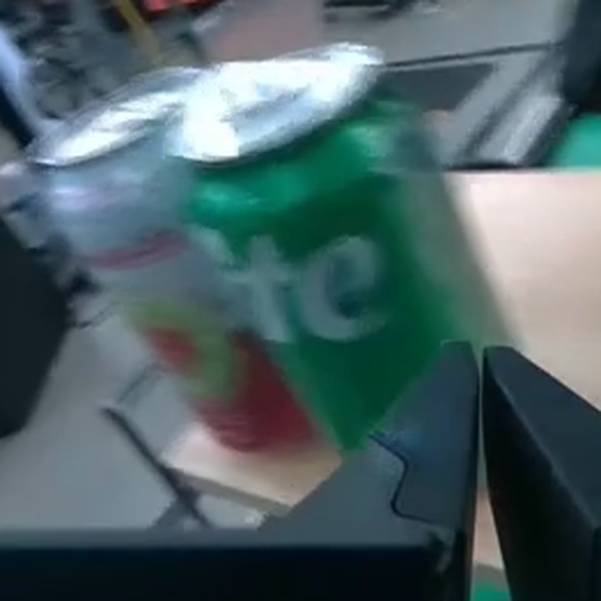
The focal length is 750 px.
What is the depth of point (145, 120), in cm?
21.3
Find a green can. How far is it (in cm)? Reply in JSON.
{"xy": [324, 216], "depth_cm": 16.8}
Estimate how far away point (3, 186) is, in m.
3.265
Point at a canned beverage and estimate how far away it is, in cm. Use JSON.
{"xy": [115, 184], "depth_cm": 20.3}
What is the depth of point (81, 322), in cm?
256.6
